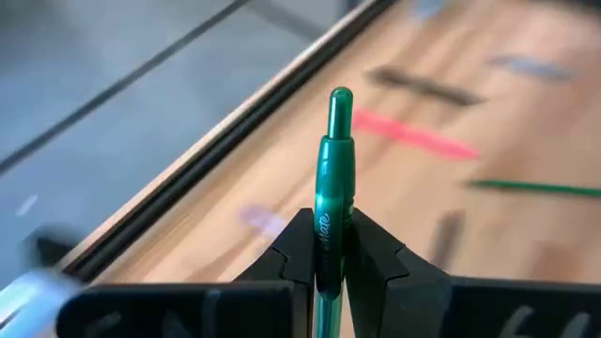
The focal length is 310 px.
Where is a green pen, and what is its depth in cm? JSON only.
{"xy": [330, 188], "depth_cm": 8.1}
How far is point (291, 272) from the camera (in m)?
0.063
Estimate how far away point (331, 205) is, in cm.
8.2
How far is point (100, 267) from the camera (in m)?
0.307
